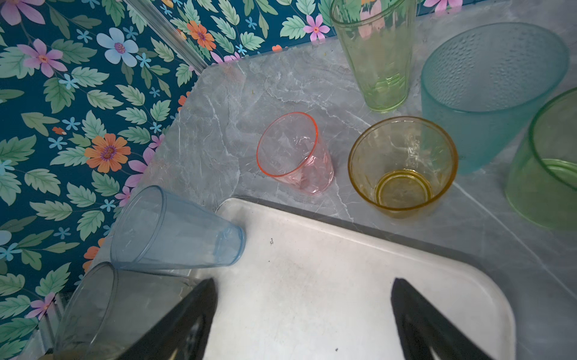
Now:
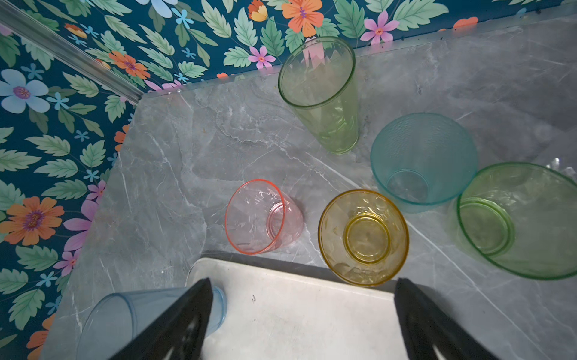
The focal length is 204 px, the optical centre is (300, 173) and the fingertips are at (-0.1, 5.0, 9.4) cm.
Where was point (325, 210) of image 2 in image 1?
[359, 137]
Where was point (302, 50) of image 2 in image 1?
out of view
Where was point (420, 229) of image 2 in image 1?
[471, 192]
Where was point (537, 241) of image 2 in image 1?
out of view
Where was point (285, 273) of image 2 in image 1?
[308, 220]
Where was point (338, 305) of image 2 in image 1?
[359, 259]
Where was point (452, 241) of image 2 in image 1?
[514, 205]
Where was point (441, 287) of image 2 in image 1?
[491, 258]
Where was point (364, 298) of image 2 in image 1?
[390, 256]
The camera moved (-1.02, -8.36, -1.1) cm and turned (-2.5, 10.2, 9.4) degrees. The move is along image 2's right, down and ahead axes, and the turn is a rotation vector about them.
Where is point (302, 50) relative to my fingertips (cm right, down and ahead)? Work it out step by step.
Match in image 1: out of view, so can't triangulate
Estimated depth ≈ 22.9 cm
Right of the camera ≈ 0.2 cm
Down from the camera ≈ -13.0 cm
Offset = (right, down, depth) − fingertips = (0.2, -13.0, 22.9) − (-0.1, 5.0, 9.4) = (0.3, -18.0, 13.5) cm
Between the fingers? no
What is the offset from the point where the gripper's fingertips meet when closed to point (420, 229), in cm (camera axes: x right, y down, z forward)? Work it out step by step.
Match in image 1: (471, 192)
Lens distortion: small
Without the rotation = (471, 192) rotated by (2.5, -10.2, -9.4) degrees = (417, 159)
Parallax in y = 159 − 229 = -70 px
Pixels from centre = 159 − 173 = -14 px
Depth = (focal length × move down − pixels from centre × move ahead) / parallax = (204 × (-8.36) − (-14) × (-1.1)) / (-70) = (-1705.44 − 15.4) / (-70) = -1720.84 / (-70) = 24.6 cm
Right of the camera ≈ 14.4 cm
Down from the camera ≈ 6.5 cm
Offset = (right, down, depth) − fingertips = (14.4, 6.5, 24.6) − (-0.1, 5.0, 9.4) = (14.5, 1.5, 15.2) cm
Between the fingers? no
